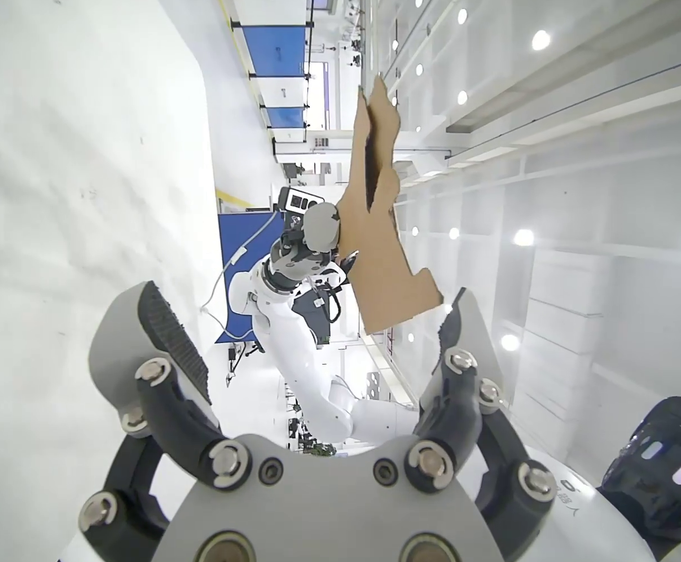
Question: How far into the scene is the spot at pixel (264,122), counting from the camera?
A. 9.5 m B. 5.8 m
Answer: B.

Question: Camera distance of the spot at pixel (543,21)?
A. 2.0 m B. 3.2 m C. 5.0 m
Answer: B.

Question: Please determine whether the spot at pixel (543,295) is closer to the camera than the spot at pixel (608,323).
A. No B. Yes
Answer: A.

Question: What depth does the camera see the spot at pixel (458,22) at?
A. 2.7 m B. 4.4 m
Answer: B.

